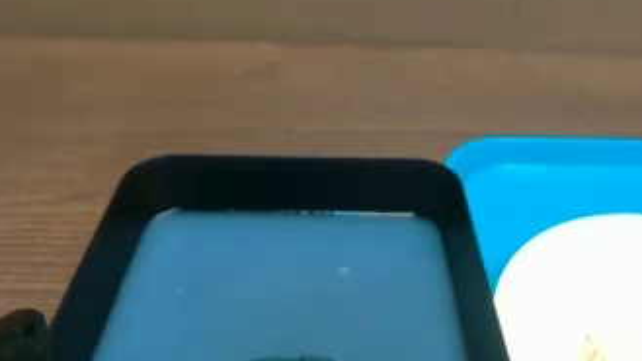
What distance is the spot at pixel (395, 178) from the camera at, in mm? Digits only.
374
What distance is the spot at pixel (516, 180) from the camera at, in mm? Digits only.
417
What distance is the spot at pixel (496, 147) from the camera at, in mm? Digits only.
433
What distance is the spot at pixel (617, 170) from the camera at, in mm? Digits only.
425
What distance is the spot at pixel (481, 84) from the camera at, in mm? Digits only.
541
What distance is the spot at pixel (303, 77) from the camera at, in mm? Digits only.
553
